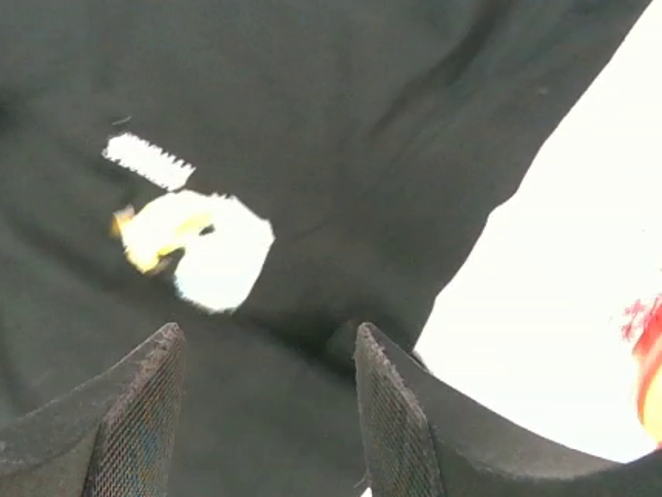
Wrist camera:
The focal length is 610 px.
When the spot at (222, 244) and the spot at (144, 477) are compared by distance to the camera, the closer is the spot at (144, 477).
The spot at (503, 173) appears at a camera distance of 281 millimeters.
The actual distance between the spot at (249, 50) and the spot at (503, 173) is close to 134 millimeters.
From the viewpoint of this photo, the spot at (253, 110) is 298 millimeters away.
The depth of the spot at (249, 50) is 296 millimeters.
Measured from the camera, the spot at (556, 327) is 281 millimeters away.
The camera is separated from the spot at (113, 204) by 312 millimeters.
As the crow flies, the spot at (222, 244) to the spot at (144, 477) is 205 millimeters.
